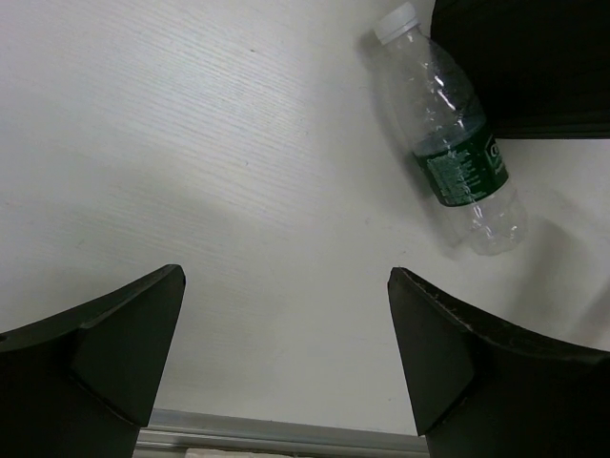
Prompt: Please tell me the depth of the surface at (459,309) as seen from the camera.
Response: 9.7 cm

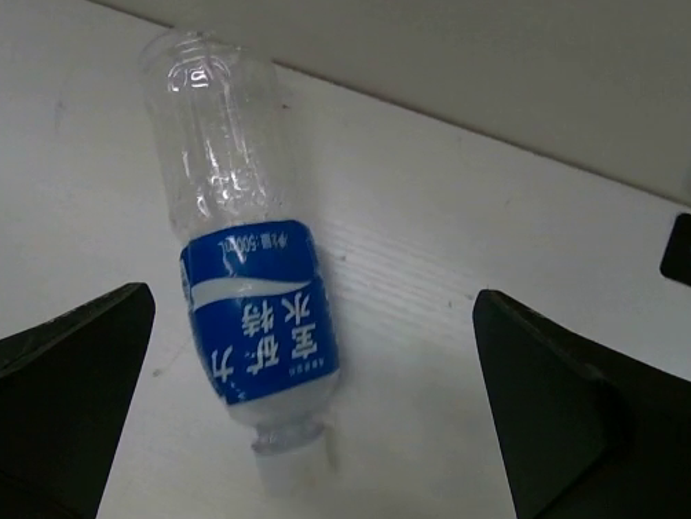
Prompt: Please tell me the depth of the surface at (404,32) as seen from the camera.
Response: 21.7 cm

